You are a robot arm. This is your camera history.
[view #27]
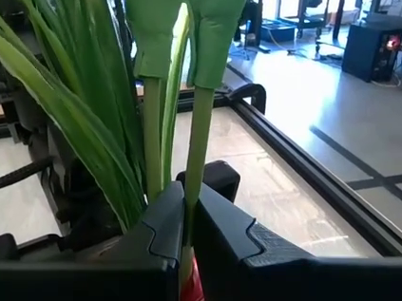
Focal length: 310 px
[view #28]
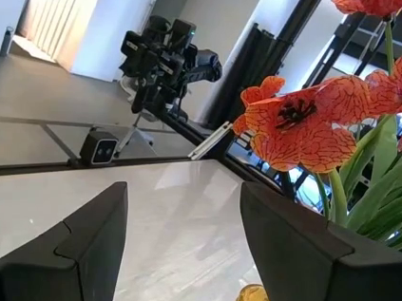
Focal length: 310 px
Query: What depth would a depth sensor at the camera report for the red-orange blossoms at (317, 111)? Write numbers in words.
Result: Twelve centimetres.
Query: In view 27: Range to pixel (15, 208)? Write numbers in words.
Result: Thirty-four centimetres.
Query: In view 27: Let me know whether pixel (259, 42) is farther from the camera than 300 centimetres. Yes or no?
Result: Yes.
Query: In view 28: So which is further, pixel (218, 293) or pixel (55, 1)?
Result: Pixel (55, 1).
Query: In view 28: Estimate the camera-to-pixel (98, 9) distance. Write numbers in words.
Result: Three hundred thirty-seven centimetres.
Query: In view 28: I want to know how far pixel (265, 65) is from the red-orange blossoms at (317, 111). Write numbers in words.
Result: Sixty-nine centimetres.
